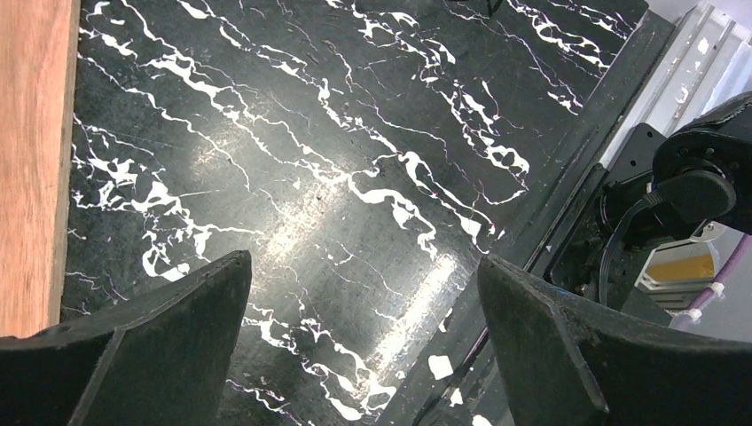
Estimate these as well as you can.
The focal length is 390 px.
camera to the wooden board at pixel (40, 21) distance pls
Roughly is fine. 31 cm.
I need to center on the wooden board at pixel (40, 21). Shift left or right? Left.
